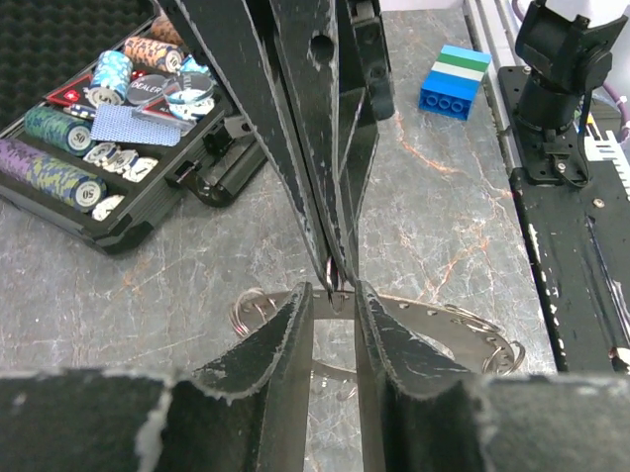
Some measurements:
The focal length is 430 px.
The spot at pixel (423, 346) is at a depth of 9.0 cm.
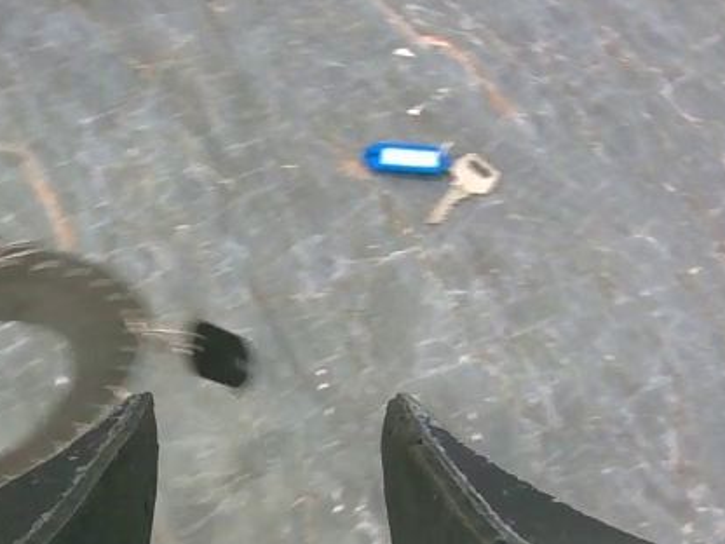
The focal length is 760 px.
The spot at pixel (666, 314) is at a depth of 40.6 cm.
